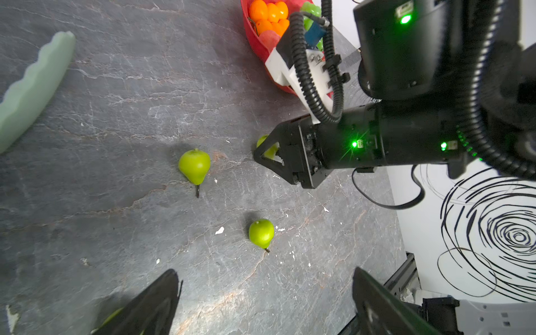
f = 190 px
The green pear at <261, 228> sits 223 mm from the camera.
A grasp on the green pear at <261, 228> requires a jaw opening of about 30 mm.
